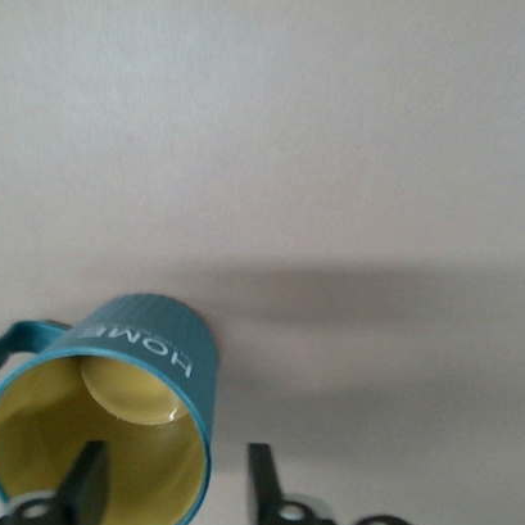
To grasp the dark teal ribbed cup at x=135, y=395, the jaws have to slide left.
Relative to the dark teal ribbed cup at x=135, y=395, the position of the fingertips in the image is lower.
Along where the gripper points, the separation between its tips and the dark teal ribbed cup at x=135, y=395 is 3.9 inches.
